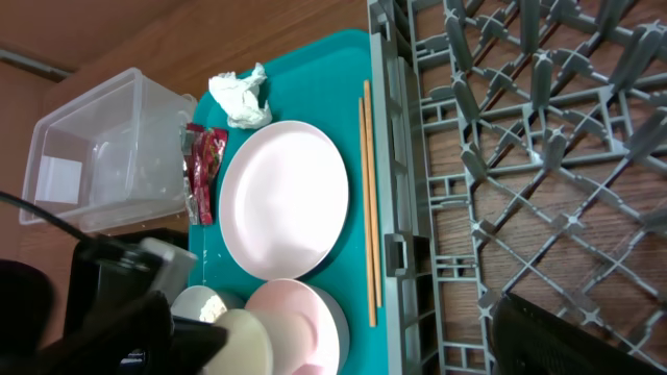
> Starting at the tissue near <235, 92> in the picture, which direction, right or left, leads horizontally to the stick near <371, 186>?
right
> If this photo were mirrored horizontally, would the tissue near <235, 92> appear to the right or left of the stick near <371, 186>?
right
